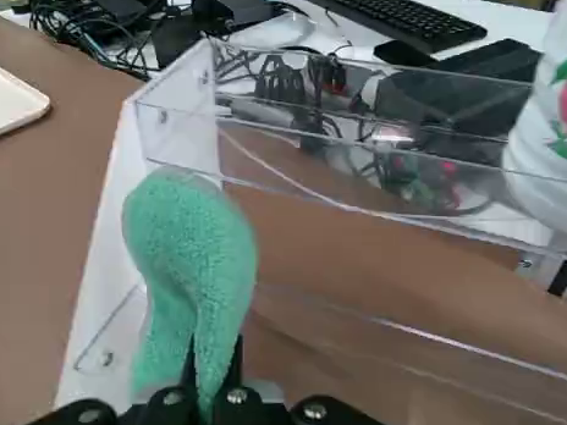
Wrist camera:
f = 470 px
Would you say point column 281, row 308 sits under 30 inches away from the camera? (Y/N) Y
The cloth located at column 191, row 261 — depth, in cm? 14.3 centimetres
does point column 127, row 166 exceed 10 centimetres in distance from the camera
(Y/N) Y
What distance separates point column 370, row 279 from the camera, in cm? 40.9 centimetres
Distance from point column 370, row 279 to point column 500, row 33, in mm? 633 millimetres
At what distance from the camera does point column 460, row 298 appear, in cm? 39.2 centimetres
